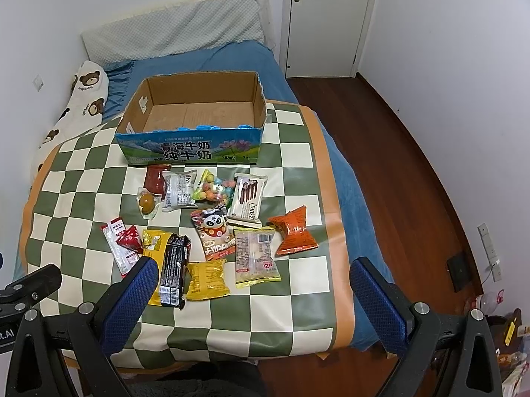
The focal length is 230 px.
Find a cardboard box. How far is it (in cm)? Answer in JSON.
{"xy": [196, 118], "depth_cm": 63.5}
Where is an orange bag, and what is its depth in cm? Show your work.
Pixel: (297, 237)
Edge pixels: (285, 214), (297, 252)
Size in the image = √((297 - 285)² + (252 - 214)²) = 40 px
Real size ≈ 8.7 cm
Depth = focal length · real size / size in the image = 230 · 8.7 / 40 = 50.0 cm
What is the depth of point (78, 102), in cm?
112.7
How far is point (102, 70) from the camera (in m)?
1.289
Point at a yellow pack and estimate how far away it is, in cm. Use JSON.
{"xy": [206, 284], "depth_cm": 42.8}
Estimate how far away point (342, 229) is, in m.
0.500
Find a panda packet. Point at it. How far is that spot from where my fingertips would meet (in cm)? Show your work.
Where the fingertips would meet: pixel (255, 255), depth ≈ 12.9 cm
Panda packet: pixel (217, 237), depth ≈ 50.4 cm
Ahead = object depth - fingertip depth = 50.4 - 12.9 = 37.5 cm
Right of the fingertips ≈ -8.3 cm
Down from the fingertips ≈ 6.6 cm
Total distance = √(ahead² + right² + down²) = √(37.5² + (-8.3)² + 6.6²) = 39.0 cm
